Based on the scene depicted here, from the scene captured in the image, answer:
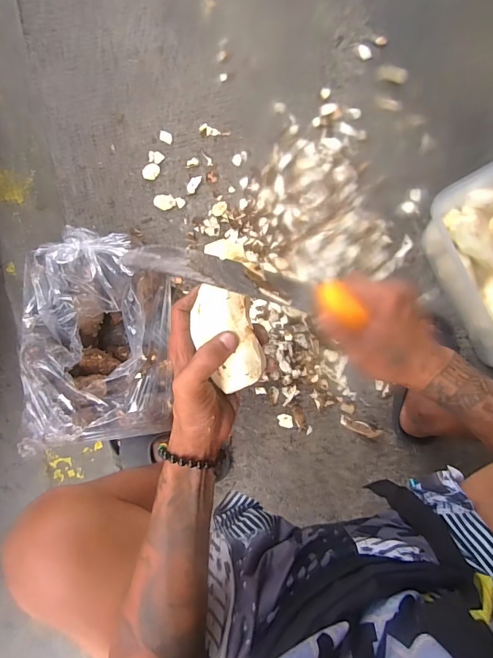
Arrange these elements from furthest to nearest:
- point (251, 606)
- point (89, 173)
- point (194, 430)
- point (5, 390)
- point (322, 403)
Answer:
point (5, 390) > point (89, 173) > point (322, 403) > point (251, 606) > point (194, 430)

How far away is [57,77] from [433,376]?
984mm

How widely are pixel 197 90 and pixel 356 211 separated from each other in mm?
428

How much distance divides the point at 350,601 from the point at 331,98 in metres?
0.83

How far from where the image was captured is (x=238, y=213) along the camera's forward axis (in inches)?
32.17

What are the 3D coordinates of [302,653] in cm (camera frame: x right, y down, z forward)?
(4.2, 24.3, 29.4)

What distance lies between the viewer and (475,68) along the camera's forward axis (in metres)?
0.80

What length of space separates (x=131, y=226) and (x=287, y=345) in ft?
1.36

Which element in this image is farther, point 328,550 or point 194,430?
point 328,550

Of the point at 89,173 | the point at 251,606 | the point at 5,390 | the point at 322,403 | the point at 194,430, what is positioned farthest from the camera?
the point at 5,390

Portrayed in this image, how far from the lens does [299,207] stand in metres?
0.85

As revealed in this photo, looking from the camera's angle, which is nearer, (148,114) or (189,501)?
(189,501)

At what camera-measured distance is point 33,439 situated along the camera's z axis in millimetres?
681

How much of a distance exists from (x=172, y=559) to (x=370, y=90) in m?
0.91

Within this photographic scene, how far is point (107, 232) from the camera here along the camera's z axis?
0.83 m

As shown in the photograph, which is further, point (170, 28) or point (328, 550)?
point (170, 28)

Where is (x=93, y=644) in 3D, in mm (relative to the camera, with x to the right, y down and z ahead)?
(-128, 264, 330)

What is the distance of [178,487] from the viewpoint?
0.33m

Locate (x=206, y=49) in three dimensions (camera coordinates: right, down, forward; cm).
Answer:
(-8.7, -60.6, 85.3)

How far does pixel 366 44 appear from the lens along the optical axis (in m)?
0.80

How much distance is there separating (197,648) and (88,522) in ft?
0.46

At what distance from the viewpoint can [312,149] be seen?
82.3 cm

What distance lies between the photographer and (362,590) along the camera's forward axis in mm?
375
